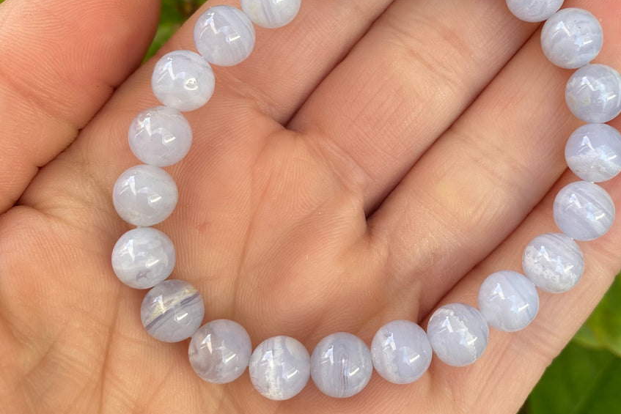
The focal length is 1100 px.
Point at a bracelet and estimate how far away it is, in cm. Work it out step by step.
Position in the image: (449, 319)
Opposite edges: (149, 330), (585, 12)
Span in the image = sqrt((585 - 149)**2 + (330 - 12)**2) = 540 px
True span ~ 7.1 cm
Distance from the camera = focal length * true span / span in the image = 1100 * 7.1 / 540 = 14.5 cm
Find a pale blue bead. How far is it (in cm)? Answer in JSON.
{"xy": [508, 300], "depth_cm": 14.3}
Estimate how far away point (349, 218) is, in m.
0.15
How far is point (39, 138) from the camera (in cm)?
13.6
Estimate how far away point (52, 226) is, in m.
0.14
